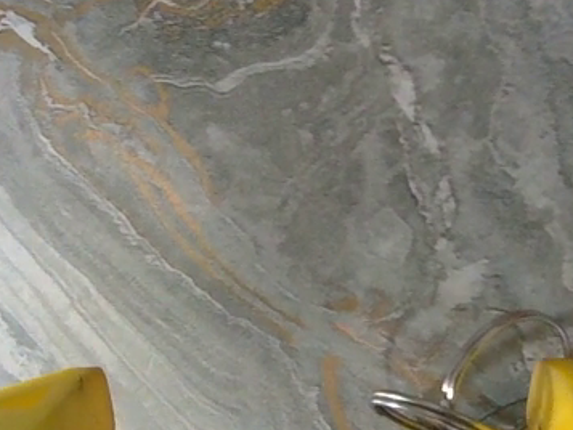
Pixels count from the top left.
### Ranking point (509, 77) and point (325, 384) by distance from the camera, which comes out farther? Return JSON.
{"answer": "point (325, 384)"}

### What's the distance between point (203, 283) and point (509, 77)? Report lengths in millimetres. Return JSON.
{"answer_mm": 62}

### How much distance separates the camera from point (410, 323)? Report lengths in millimetres. Return JSON.
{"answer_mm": 104}

### From the camera, how far is point (408, 421)? Report lengths in millimetres. Return JSON.
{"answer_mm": 110}

### Any idea how far point (410, 323) is from point (5, 26)? Report lengths in millimetres. Return JSON.
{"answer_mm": 86}

### Let me check the distance from point (124, 161) to point (408, 421). Report lengths in millimetres. Return JSON.
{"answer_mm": 66}

### Work out how far point (5, 26) is from the camera's viewpoint. Report lengths in millimetres. Return JSON.
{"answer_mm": 108}

### How far into the scene is point (203, 283), counting from the camera? Report lengths in millimetres. Return JSON.
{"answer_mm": 113}

